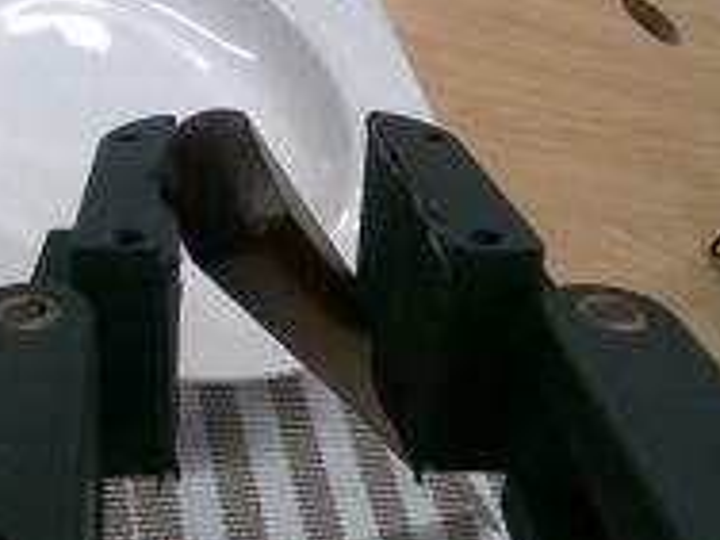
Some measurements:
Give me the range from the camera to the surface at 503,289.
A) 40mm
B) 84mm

B

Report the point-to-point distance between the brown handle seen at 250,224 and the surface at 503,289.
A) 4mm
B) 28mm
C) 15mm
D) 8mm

B

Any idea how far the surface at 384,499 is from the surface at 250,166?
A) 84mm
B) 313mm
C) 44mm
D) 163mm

D

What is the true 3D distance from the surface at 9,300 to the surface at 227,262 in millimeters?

27mm

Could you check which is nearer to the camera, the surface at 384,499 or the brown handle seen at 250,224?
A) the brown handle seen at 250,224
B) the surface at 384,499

A

